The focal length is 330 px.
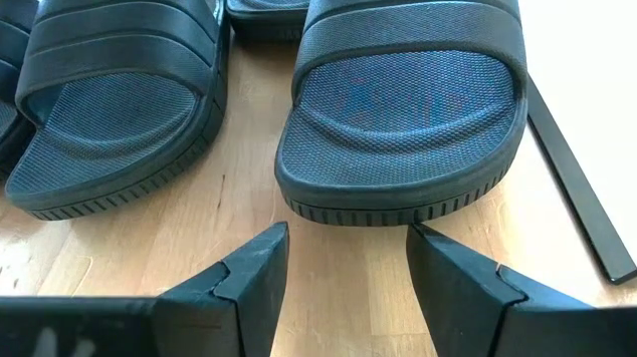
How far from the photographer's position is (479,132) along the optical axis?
11.5 cm

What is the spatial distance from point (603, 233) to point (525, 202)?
0.089ft

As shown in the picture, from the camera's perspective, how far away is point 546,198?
0.444ft

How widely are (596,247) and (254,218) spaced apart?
0.137 m

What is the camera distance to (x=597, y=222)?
0.124m

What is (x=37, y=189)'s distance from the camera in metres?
0.144

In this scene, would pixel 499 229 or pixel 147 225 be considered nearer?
pixel 499 229

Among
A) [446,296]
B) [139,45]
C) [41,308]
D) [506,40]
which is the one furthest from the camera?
[139,45]

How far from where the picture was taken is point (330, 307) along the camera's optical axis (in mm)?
122

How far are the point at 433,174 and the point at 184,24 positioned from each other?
14.0cm

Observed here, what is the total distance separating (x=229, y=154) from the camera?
179mm

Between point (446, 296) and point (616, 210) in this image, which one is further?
point (616, 210)

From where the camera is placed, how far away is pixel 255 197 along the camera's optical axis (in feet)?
0.523

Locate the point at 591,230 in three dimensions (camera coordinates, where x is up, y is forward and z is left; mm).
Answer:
(-20, 122, -104)

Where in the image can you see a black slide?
[398, 127]

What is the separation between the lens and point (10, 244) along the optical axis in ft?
0.537

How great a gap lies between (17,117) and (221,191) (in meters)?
0.115

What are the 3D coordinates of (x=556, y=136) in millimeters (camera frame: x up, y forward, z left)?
(20, 151, -112)
